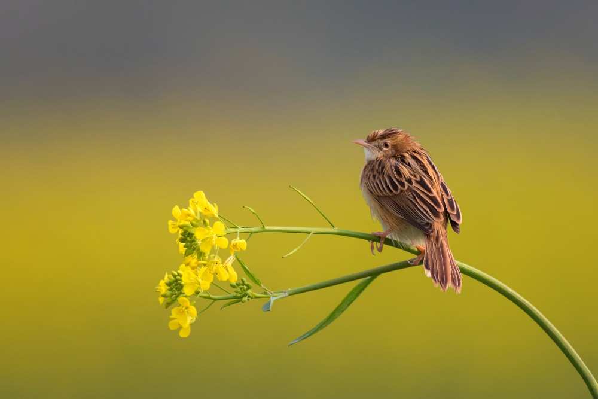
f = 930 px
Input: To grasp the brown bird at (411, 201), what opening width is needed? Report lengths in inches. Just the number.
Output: 1.7
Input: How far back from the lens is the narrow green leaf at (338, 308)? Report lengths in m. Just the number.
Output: 0.439
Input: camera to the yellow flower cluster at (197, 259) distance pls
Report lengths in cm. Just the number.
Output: 42.5
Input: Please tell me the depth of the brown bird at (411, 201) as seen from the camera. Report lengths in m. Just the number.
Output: 0.526
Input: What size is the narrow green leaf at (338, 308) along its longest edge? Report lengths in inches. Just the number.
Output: 2.1
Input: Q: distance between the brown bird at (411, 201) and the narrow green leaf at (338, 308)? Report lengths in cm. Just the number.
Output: 10.9
